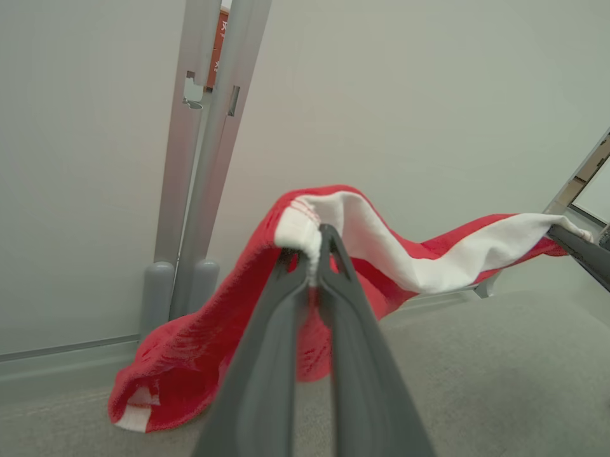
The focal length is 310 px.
Q: Guess how far the wall at (23, 191) is from the lens. Give it in cm.
A: 30.8
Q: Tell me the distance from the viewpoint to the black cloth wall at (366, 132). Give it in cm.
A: no black cloth wall in view
Q: If I'm looking through this camera, how far away is the spot at pixel (150, 35) (cm)?
A: 27.7
Q: Give me the range from the camera to the spot at pixel (74, 150). Give it in cm.
A: 30.7
